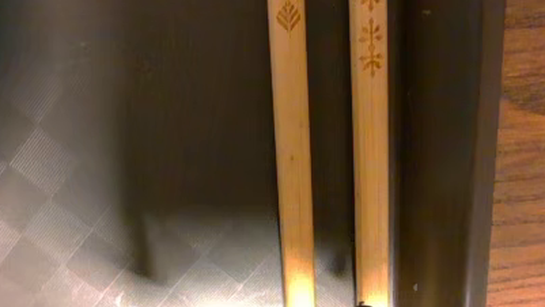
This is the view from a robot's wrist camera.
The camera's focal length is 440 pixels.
> i need the depth for the spot at (42, 165)
A. 10.3 cm
B. 15.2 cm
A
> Find the distance between the spot at (396, 63) and the camera.
A. 10.3 cm
B. 6.6 cm
A
> Compute the depth of the spot at (127, 12) in camera coordinates.
A. 16.4 cm
B. 45.7 cm
C. 9.9 cm
D. 27.4 cm
C
> The spot at (167, 55) — depth?
A. 3.9 cm
B. 6.2 cm
C. 10.0 cm
C
> Depth to the spot at (2, 31), please.
A. 19.5 cm
B. 9.8 cm
B
> Estimate, in the real 3D scene, the distance from the spot at (2, 31) to the spot at (396, 63).
A. 9.0 cm
B. 6.1 cm
A
> How much is the distance from the spot at (216, 124) to the spot at (223, 90) in centimetres?
0.8 cm
